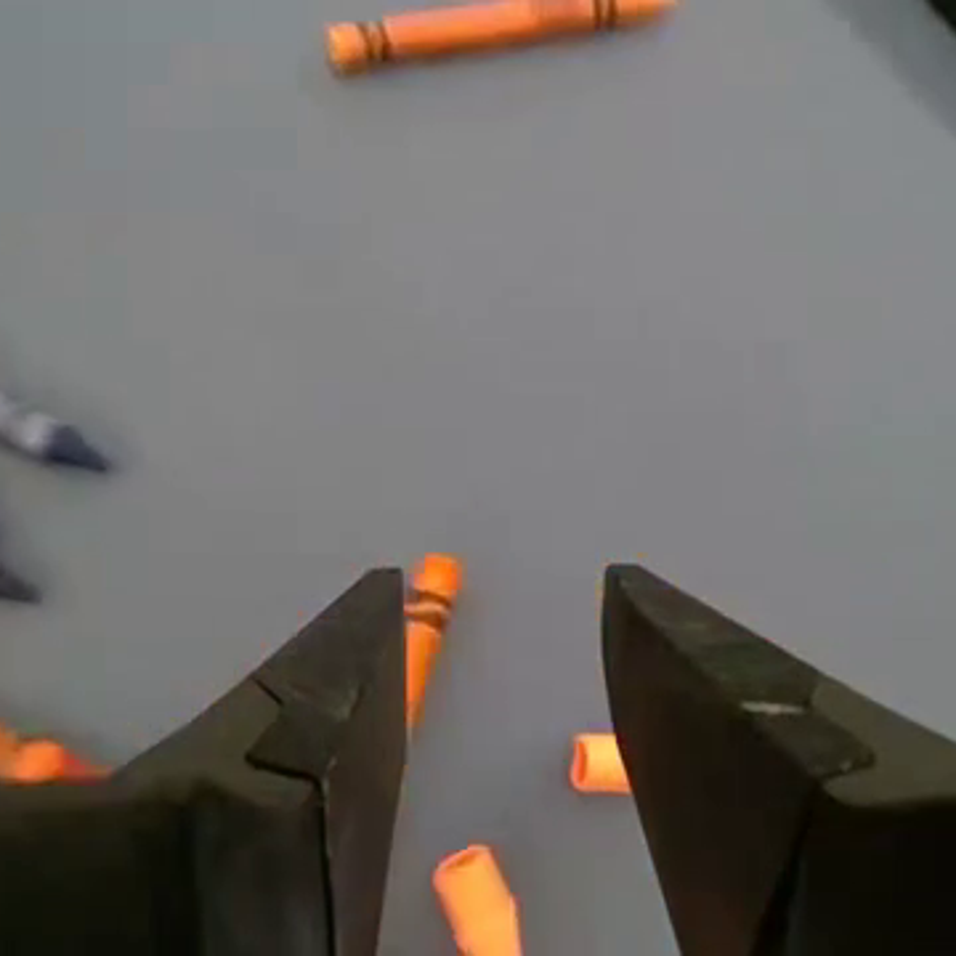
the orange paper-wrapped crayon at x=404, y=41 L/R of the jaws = left
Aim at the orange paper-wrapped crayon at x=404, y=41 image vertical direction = up
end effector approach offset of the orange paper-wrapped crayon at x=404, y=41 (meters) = 0.132
